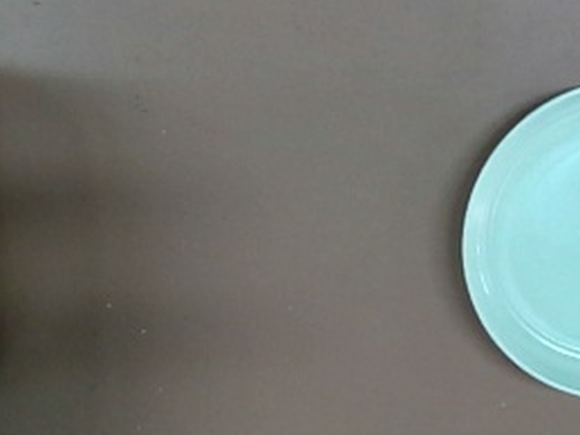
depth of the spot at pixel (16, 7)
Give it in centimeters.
Approx. 53.8 centimeters.
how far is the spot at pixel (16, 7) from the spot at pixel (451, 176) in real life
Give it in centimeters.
Approx. 28.5 centimeters.
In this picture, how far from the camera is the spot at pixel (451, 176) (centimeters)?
Approx. 53.5 centimeters.
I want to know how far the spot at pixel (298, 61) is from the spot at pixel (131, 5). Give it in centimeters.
Approx. 10.7 centimeters.
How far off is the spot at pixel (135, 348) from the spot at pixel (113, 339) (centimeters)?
Approx. 1.5 centimeters.
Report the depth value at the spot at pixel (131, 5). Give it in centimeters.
Approx. 53.2 centimeters.
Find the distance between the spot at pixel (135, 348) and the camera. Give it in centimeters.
Approx. 57.2 centimeters.
